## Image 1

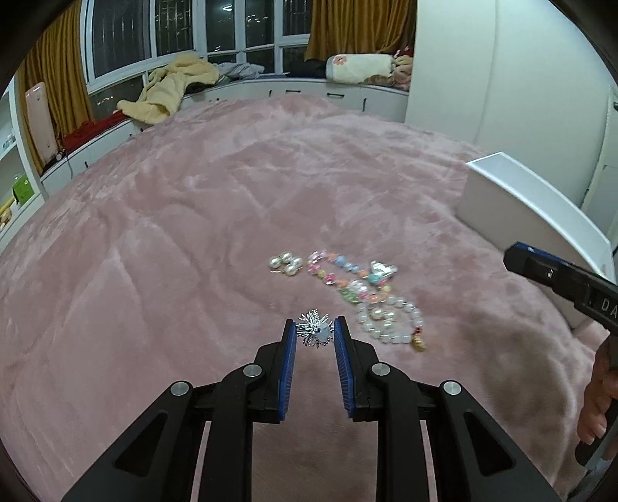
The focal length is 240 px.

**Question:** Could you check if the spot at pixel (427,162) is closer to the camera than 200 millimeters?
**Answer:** No

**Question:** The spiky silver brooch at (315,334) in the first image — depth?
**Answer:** Approximately 119 millimeters

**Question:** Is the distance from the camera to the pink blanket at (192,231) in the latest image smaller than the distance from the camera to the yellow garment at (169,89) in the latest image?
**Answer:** Yes

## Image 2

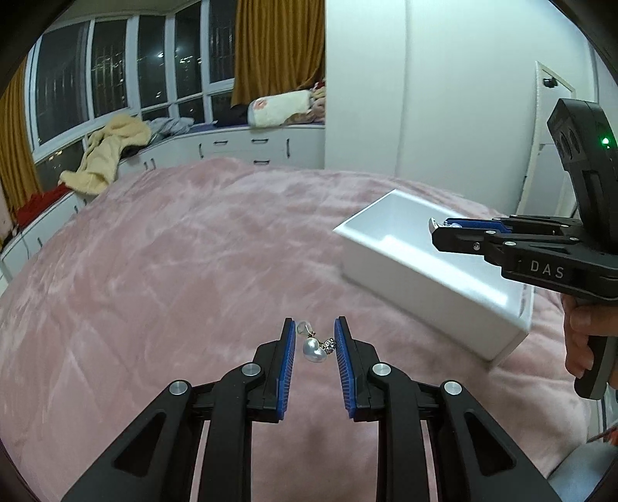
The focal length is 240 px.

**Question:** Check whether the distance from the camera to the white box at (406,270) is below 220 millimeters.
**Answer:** No

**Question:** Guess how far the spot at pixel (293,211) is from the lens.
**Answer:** Approximately 530 millimeters

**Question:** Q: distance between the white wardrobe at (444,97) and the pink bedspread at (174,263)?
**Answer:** Approximately 1365 millimeters

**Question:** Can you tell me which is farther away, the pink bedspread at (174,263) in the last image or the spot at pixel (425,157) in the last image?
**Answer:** The spot at pixel (425,157) in the last image

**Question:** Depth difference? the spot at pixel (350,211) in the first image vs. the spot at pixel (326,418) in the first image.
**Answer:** Approximately 148 millimeters

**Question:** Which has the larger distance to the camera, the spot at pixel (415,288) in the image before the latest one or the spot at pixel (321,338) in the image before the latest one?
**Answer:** The spot at pixel (415,288) in the image before the latest one

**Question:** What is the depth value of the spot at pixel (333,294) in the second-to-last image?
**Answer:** Approximately 224 millimeters

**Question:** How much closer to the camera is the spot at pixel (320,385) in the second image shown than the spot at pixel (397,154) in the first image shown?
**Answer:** 191 millimeters

